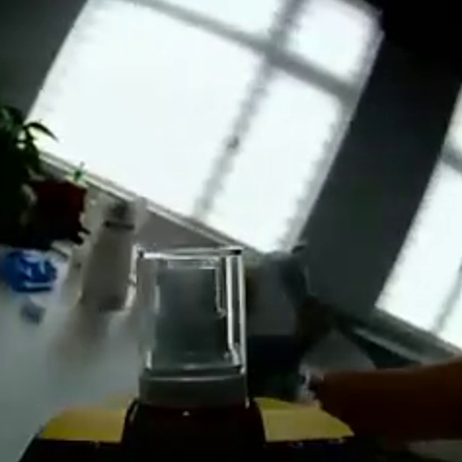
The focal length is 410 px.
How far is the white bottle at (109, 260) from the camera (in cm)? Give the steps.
True size ≈ 25.5 cm
Edges: (103, 311), (117, 198)
Size in the image = √((117 − 103)² + (311 − 198)²) = 114 px
Distance from the camera = focal length × true size / size in the image = 410 × 25.5 / 114 = 91.7 cm
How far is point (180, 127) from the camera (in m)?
2.292
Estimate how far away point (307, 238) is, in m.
2.259
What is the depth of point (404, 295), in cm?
227.2
